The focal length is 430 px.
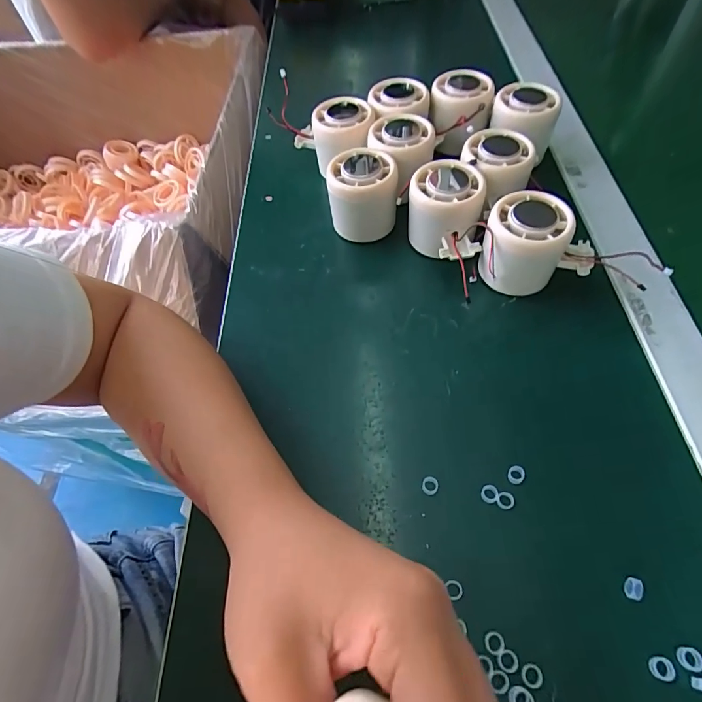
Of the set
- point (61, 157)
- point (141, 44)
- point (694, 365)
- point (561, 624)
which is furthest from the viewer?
point (61, 157)

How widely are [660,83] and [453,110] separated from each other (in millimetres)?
980

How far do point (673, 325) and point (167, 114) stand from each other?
774mm

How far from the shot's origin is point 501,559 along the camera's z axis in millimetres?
233

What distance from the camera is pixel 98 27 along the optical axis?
597 millimetres

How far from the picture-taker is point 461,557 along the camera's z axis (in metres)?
0.236

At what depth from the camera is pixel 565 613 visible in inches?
8.57

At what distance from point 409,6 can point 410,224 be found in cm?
49.8

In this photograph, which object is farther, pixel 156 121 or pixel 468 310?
pixel 156 121

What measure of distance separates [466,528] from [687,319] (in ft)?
0.724

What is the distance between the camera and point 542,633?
8.43 inches

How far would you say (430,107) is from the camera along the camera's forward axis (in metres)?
0.378

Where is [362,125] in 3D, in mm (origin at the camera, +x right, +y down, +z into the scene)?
(10, -190, 361)

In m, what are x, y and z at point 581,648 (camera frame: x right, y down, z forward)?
(0.113, 0.145, 0.210)

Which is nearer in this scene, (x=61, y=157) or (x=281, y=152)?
(x=281, y=152)

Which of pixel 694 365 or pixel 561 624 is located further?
pixel 694 365

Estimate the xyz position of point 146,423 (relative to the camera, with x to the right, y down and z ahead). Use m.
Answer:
(-0.108, 0.038, 0.227)

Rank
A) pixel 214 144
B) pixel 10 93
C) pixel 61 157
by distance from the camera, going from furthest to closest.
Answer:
1. pixel 61 157
2. pixel 10 93
3. pixel 214 144

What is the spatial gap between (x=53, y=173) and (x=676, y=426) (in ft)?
3.294

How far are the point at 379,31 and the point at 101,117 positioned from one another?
1.609ft

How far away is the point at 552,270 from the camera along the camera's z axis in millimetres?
312

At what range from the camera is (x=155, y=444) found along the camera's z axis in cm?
22.2

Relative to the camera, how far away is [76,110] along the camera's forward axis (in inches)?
28.92
